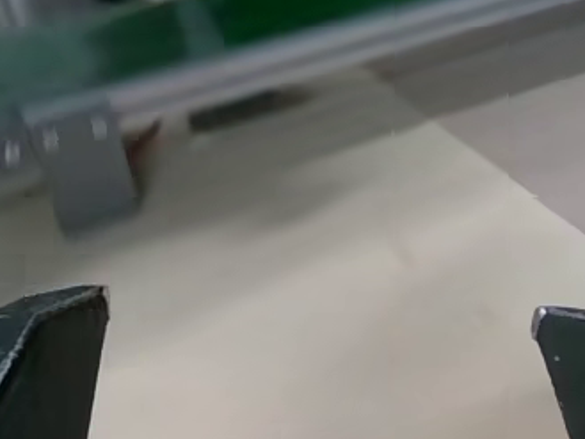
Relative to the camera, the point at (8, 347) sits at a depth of seven centimetres.
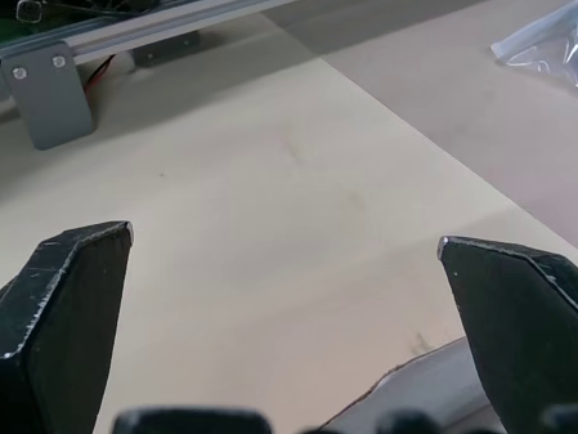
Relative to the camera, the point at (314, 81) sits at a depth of thirty-seven centimetres.
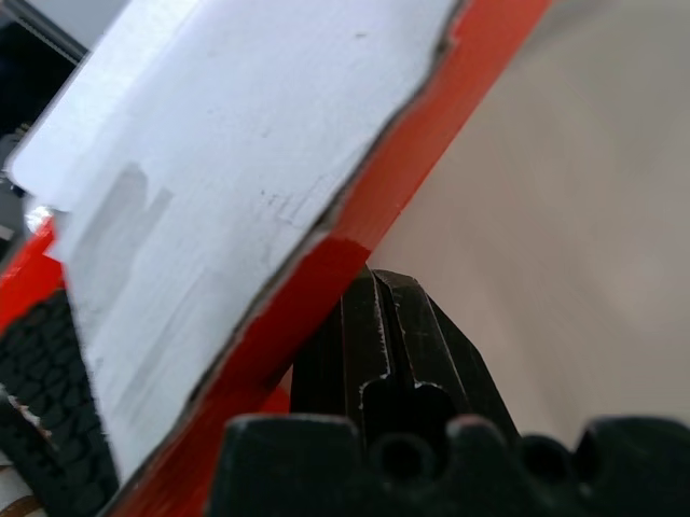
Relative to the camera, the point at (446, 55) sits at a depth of six centimetres.
